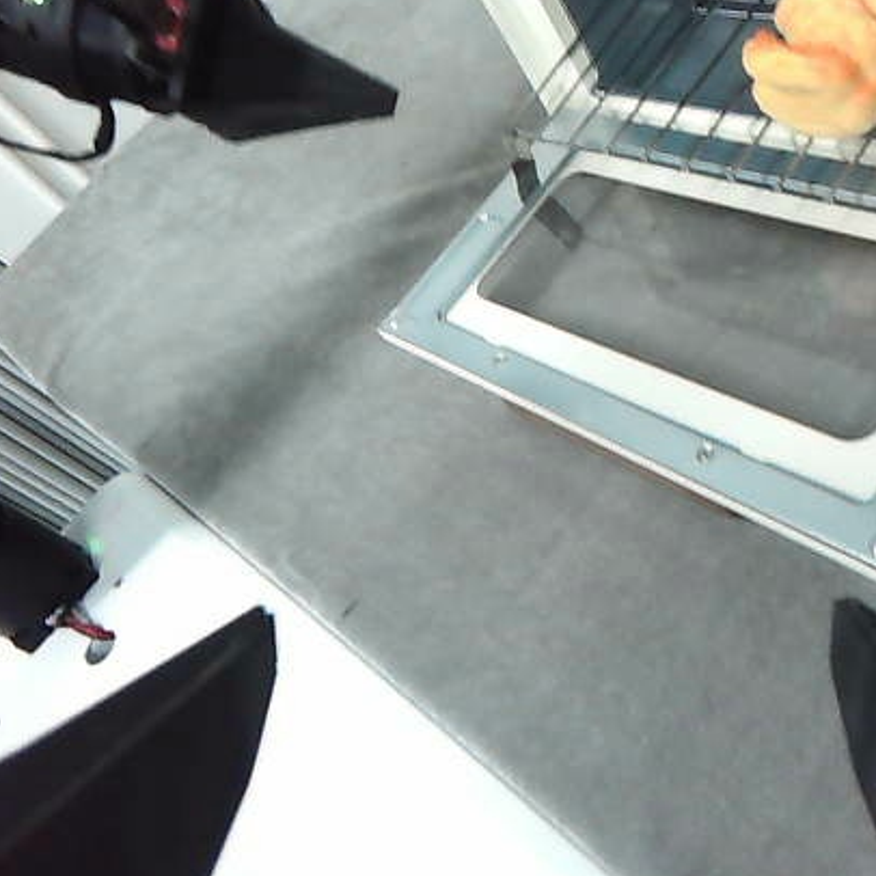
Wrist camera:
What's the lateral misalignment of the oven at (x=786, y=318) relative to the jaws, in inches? From here, 4.2 in to the right.
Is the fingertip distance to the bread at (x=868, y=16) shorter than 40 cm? Yes
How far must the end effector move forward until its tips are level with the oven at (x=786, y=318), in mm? The oven at (x=786, y=318): 323 mm.
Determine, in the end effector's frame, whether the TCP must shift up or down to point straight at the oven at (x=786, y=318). To aim directly at the oven at (x=786, y=318), the end effector must shift, in its own frame, down.
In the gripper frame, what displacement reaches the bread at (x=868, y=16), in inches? It's 4.4 in to the right, 2.9 in up and 10.6 in forward.
